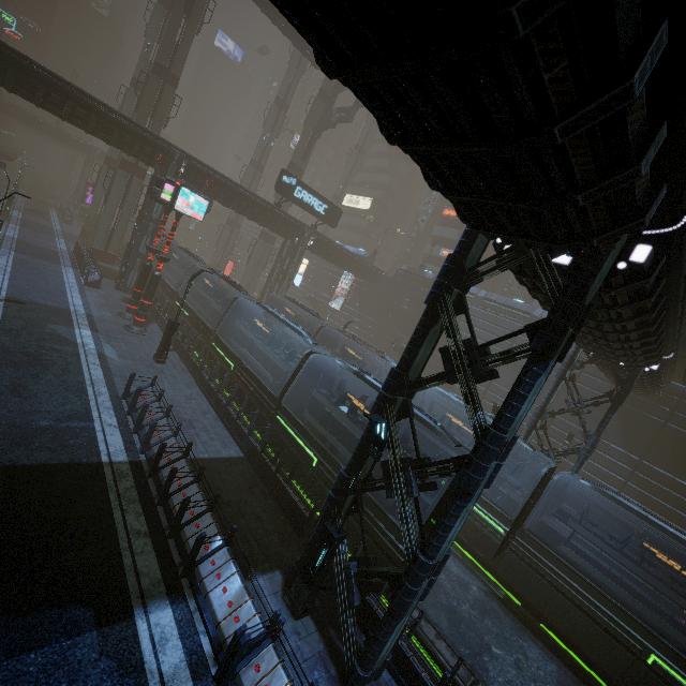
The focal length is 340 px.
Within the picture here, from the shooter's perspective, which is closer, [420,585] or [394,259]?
[420,585]

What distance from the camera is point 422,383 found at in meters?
7.91

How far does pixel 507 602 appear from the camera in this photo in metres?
14.6

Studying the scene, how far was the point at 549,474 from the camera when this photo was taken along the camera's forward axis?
15086 millimetres

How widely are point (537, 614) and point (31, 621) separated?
55.3 feet

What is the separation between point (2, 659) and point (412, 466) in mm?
7873

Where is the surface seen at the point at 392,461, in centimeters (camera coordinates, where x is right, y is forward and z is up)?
(115, 793, -274)

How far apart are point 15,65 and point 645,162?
101ft

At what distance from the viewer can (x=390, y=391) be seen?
27.3 ft

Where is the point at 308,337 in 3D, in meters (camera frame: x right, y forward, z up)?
(-1.73, 17.03, 0.29)

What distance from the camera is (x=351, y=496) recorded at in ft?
30.2

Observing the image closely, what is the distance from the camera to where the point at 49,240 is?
33531 millimetres

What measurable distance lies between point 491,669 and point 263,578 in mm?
8343

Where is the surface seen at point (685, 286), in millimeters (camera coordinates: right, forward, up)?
(9836, 9852, 1616)

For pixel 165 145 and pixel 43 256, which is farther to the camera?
pixel 43 256

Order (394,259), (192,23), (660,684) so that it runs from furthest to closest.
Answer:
(394,259) > (192,23) > (660,684)

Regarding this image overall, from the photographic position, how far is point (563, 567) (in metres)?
13.0

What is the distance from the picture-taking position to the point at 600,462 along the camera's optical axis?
26.4m

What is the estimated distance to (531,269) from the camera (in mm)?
7691

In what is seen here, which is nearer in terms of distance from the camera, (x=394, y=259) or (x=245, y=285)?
(x=245, y=285)

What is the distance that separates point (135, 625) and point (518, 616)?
570 inches

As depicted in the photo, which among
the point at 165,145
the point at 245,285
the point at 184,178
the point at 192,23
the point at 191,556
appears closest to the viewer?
the point at 191,556

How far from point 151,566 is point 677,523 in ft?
104
